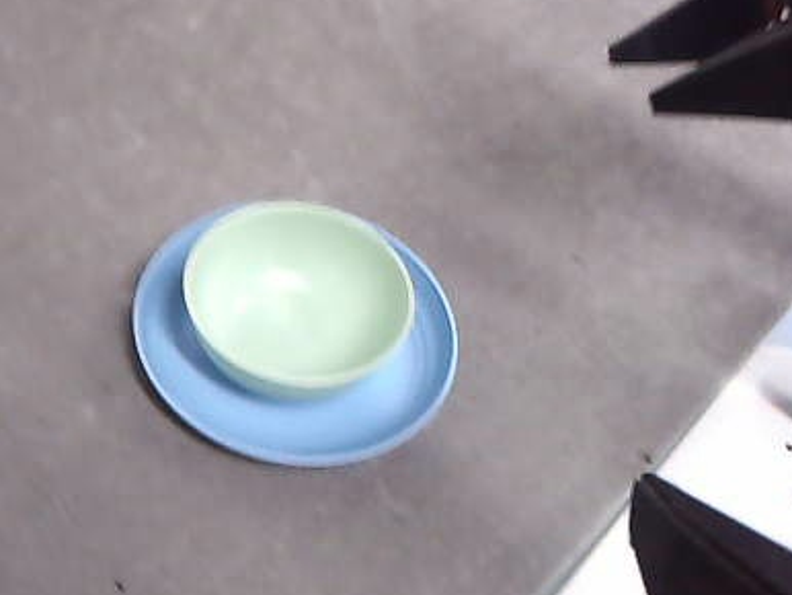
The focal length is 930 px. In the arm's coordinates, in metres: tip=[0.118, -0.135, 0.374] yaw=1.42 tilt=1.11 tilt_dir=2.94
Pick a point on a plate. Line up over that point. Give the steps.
Plate: pixel (331, 423)
Going straight down, the gripper lands: below the image
Gap right in the image ≈ 0.053 m
Gap up in the image ≈ 0.244 m
Image right, in the arm's axes = (cos(yaw), sin(yaw)) = (cos(1.42), sin(1.42)) = (0.150, 0.989)
Image up, in the arm's axes = (-sin(yaw), cos(yaw)) = (-0.989, 0.150)
Move = gap right × image right + gap up × image up = 0.053 × (0.150, 0.989) + 0.244 × (-0.989, 0.150) = (-0.233, 0.089) m
Goal = tip + move = (0.118, -0.135) + (-0.233, 0.089) = (-0.115, -0.046) m
Length of the move = √((-0.233)² + 0.089²) = 0.249 m
Already lined up (within 0.02 m)? 0.249 ≥ 0.02, so no
